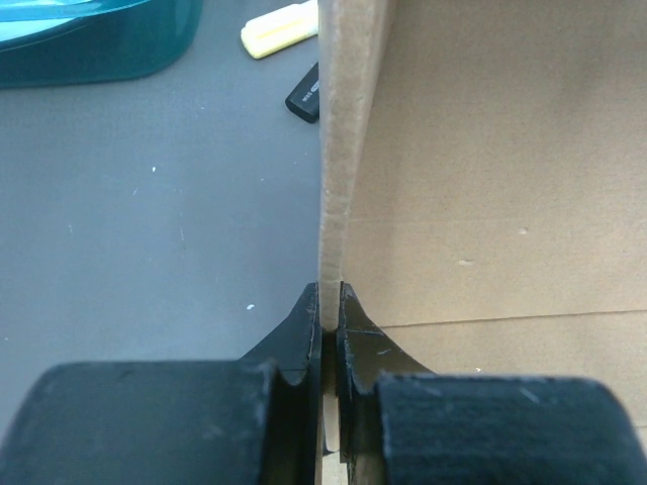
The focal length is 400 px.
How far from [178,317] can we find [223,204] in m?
0.070

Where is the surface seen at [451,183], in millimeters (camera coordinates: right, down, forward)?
(47, -23, 151)

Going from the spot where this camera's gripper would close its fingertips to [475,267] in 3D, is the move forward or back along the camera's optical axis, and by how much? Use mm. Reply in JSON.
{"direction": "forward", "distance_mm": 32}

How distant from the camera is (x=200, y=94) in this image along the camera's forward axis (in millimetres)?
260

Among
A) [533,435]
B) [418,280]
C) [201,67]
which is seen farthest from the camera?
[201,67]

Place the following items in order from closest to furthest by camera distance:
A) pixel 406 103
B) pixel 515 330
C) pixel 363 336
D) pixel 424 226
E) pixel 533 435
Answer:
1. pixel 533 435
2. pixel 363 336
3. pixel 406 103
4. pixel 424 226
5. pixel 515 330

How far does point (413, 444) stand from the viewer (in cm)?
3.0

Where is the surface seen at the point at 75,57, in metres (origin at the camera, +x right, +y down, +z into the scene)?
(-0.152, -0.112, 0.234)

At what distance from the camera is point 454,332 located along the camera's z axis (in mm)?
211

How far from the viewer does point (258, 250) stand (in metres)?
0.228

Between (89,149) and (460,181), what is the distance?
0.735 feet

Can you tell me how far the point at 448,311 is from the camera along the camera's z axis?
0.204m

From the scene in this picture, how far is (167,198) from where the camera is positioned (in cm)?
23.6

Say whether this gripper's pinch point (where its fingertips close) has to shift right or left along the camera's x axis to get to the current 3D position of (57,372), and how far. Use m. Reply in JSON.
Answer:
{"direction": "left", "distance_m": 0.025}

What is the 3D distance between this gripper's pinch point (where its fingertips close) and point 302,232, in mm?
89

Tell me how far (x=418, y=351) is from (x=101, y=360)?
6.58 inches

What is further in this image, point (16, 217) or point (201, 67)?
point (201, 67)

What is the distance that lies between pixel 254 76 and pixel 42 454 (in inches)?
10.67

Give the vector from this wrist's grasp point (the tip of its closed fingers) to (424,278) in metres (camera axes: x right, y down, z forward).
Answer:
(0.044, -0.003, 0.035)

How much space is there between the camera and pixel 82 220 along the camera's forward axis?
9.05 inches

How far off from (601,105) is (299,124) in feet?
0.555

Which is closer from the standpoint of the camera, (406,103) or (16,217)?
(406,103)

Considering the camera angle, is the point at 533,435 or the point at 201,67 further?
the point at 201,67

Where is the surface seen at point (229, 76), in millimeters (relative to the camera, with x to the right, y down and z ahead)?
(-67, -113, 266)

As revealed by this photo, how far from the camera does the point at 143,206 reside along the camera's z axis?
0.769 ft

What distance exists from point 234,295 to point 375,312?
79 mm

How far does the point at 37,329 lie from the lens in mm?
210
